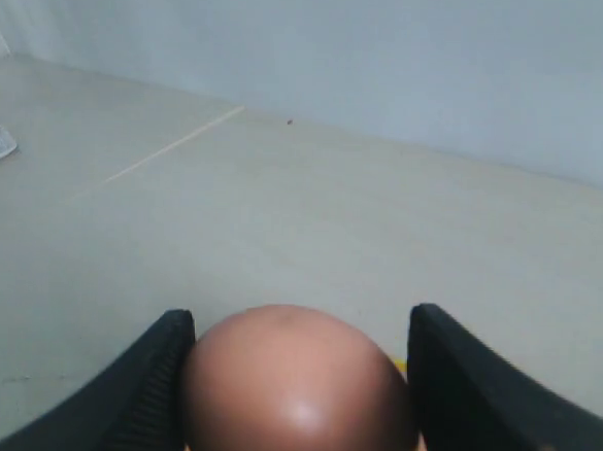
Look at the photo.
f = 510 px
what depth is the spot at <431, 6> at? It's about 43.3 cm away.
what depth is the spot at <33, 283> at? It's about 50.0 cm away.
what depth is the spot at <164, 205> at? It's about 56.5 cm away.
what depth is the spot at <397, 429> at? It's about 7.1 cm away.
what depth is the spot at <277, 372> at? It's about 8.9 cm away.
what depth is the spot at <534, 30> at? It's about 38.5 cm away.
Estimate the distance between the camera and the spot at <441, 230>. The spot at <441, 230> sits about 41.9 cm away.
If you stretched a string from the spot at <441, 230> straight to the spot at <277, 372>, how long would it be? Roughly 35.1 cm in a straight line.
